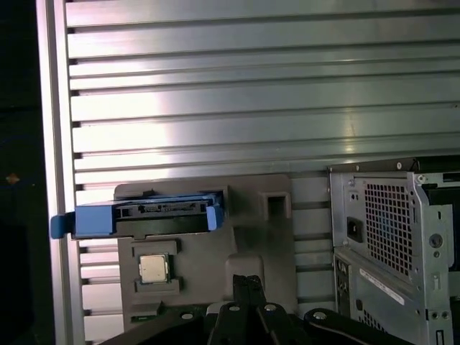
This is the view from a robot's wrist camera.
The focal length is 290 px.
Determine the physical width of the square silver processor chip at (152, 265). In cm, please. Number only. 3.3
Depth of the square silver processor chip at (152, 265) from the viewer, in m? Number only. 0.336
